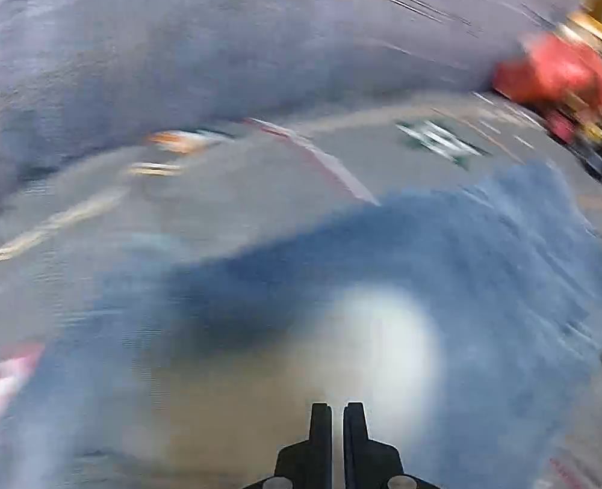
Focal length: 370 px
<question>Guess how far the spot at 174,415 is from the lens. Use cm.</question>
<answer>It's about 13.9 cm away.</answer>
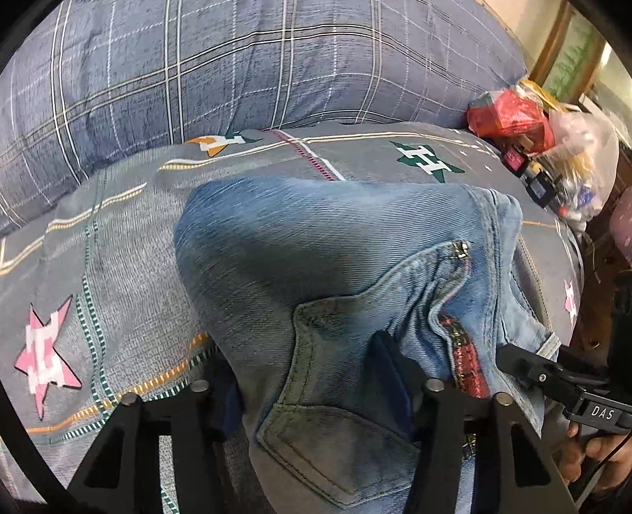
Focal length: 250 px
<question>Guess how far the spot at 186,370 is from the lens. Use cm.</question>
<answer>It's about 11.2 cm away.</answer>
